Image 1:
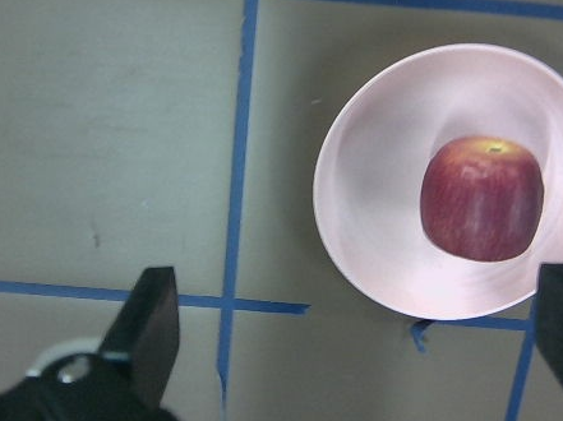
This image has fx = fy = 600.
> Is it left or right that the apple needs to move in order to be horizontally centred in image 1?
left
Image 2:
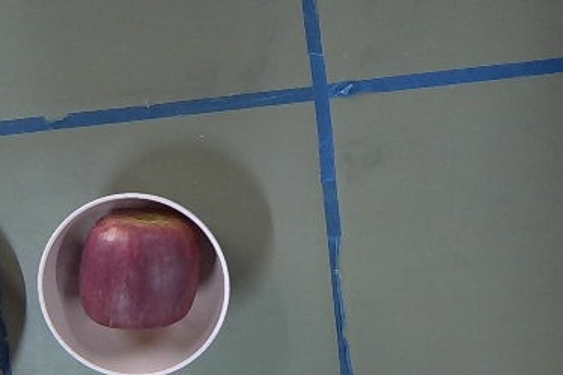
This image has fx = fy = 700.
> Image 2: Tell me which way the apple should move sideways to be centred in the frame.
right
